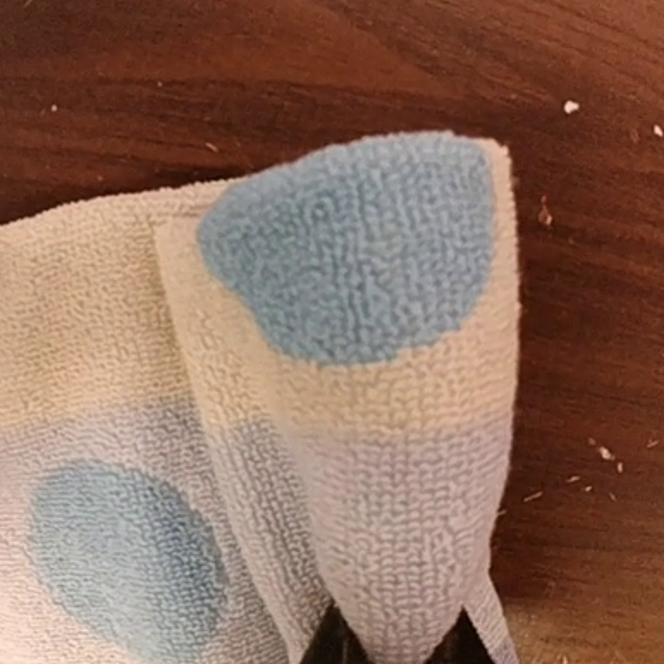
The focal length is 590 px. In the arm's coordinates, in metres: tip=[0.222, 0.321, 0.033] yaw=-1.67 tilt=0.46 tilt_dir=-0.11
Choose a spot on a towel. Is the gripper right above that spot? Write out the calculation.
Towel: pixel (215, 405)
Where the gripper would land: (396, 615)
Error right in the image ≈ -0.030 m
Error up in the image ≈ 0.038 m
Image right, in the arm's axes = (cos(yaw), sin(yaw)) = (cos(-1.67), sin(-1.67)) = (-0.099, -0.995)
Image up, in the arm's axes = (-sin(yaw), cos(yaw)) = (0.995, -0.099)
Move = error right × image right + error up × image up = -0.030 × (-0.099, -0.995) + 0.038 × (0.995, -0.099) = (0.041, 0.026) m
Target = tip + move = (0.222, 0.321) + (0.041, 0.026) = (0.263, 0.347) m
Distance to move = √(0.041² + 0.026²) = 0.049 m
Lined up (within 0.02 m)? 0.049 ≥ 0.02, so no
